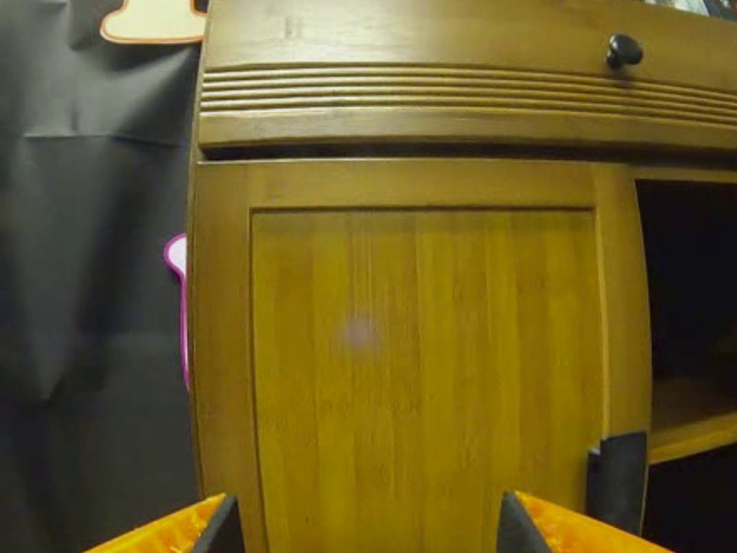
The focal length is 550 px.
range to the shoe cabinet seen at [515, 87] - 29.1 cm.
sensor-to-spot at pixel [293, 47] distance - 28.6 cm.
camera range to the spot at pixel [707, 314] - 53.8 cm.
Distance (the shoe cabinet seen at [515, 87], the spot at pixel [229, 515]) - 28.6 cm.
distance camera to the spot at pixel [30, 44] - 56.8 cm.
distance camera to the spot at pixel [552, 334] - 28.0 cm.
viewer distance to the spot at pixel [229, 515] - 13.8 cm.
